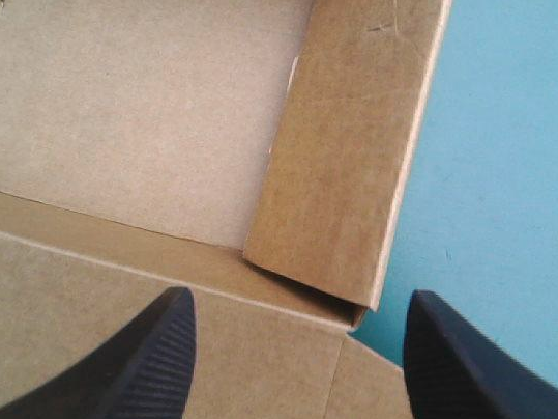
Compute the depth of the point at 372,295 in camera coordinates. Answer in mm. Around 191 mm.
Which one is more in the foreground, the point at 115,354 or the point at 545,127? The point at 115,354.
Based on this photo, what's the distance between the tray floor located at 140,101 and the point at 546,84? Answer in mm. Around 242 mm.
Estimate the camera's range to the tray floor located at 140,101. Answer in mm. Around 319 mm.
